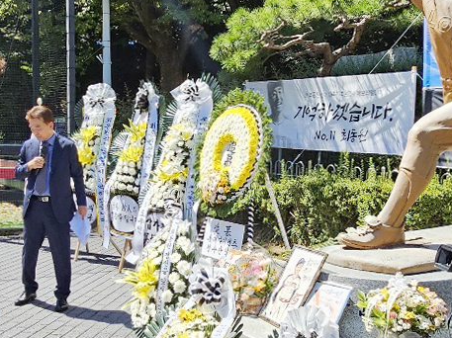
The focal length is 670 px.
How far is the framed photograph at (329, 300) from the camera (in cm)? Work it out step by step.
Edge pixels: (350, 286), (331, 322)
Physical size ≈ 22.7 cm
Size in pixels = √((350 - 331)² + (322 - 286)²) = 41 px
Depth = focal length × physical size / size in pixels = 670 × 22.7 / 41 = 371.0 cm
